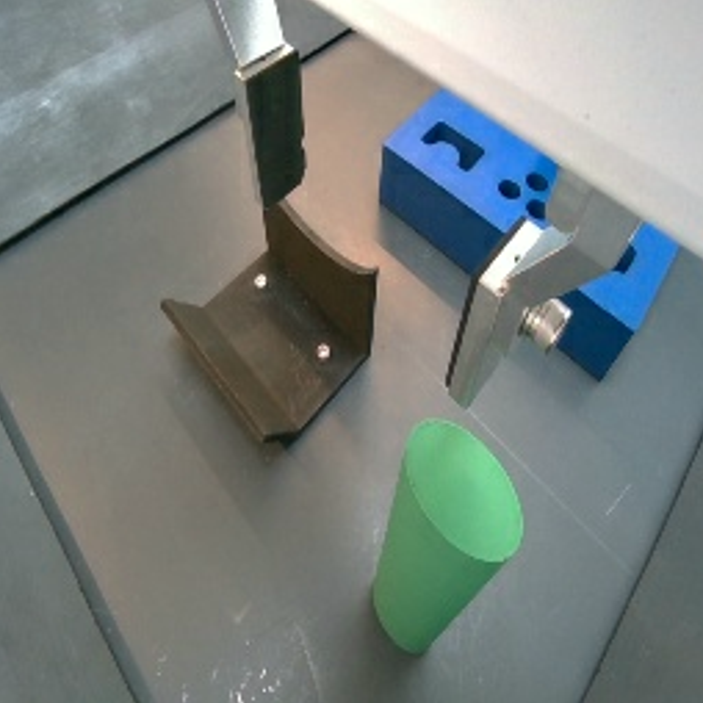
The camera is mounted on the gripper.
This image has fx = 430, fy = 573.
What is the depth value of the spot at (17,621)? (in cm) Leave out the unit.
22.4
What distance separates the spot at (405,341) from the camera? (in cm) Leave out the unit.
35.1
Tell me if the spot at (524,546) is beyond 20cm from the camera.
Yes
Give me the direct distance from the spot at (402,220) to the spot at (563,494). (in cm) Leave out the unit.
22.5
Depth to the spot at (267,217), please. (in cm) Leave out the unit.
35.1
What's the distance from my viewpoint to the spot at (563,494)? (in cm) Leave out the unit.
30.0
